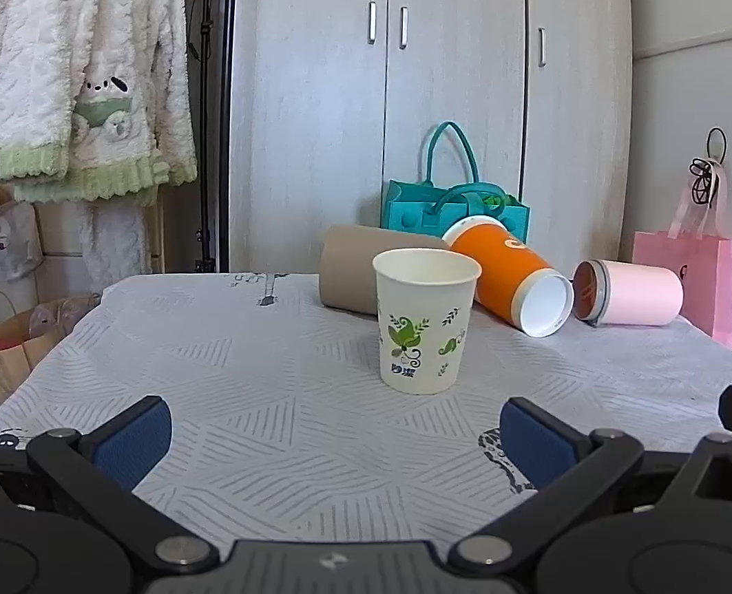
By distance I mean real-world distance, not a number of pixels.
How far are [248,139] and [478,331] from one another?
0.798 meters

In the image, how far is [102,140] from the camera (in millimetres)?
702

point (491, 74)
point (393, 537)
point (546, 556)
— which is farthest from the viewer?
point (491, 74)

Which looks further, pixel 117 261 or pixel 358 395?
pixel 117 261

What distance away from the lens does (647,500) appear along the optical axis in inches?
3.35

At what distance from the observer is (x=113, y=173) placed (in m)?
0.722

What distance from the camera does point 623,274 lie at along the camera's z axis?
453 millimetres

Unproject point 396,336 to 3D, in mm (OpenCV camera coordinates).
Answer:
(19, 24, 312)

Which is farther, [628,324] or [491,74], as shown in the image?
[491,74]

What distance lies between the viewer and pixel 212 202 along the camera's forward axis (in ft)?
4.031

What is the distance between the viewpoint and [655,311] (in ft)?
1.499

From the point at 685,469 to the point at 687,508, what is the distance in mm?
14

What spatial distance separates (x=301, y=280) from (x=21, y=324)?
836 mm

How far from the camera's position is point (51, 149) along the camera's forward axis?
1.890ft

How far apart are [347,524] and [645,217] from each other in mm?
1318

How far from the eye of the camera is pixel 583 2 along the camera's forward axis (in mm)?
1094

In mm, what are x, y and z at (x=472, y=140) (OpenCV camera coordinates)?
(251, -364, 1147)

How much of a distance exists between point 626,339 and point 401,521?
1.081ft

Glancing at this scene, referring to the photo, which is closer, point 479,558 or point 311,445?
point 479,558

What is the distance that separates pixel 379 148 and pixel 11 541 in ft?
3.686

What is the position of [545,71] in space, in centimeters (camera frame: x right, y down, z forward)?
(45.3, -55.2, 113.1)

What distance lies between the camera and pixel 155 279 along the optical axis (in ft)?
1.619

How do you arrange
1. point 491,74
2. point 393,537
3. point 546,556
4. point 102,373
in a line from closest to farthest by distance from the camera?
point 546,556
point 393,537
point 102,373
point 491,74
